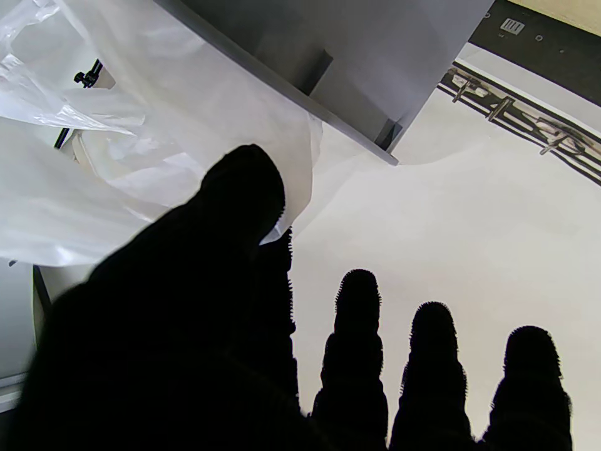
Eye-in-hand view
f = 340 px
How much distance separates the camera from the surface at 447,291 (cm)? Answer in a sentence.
In camera coordinates, the surface at 447,291 has a depth of 42.8 centimeters.
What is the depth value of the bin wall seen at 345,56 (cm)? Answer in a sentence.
The distance between the lens and the bin wall seen at 345,56 is 15.4 centimeters.
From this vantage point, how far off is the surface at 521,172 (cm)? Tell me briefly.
The scene depth at the surface at 521,172 is 42.4 centimeters.
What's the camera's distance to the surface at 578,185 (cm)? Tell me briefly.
The surface at 578,185 is at a depth of 39.5 centimeters.
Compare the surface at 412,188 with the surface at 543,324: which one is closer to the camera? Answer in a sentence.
Comparing the surface at 412,188 with the surface at 543,324, the nearer to the camera is the surface at 543,324.
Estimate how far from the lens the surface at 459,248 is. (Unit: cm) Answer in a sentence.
The camera sees the surface at 459,248 at a depth of 43.3 centimeters.
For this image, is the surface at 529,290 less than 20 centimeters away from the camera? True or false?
False.
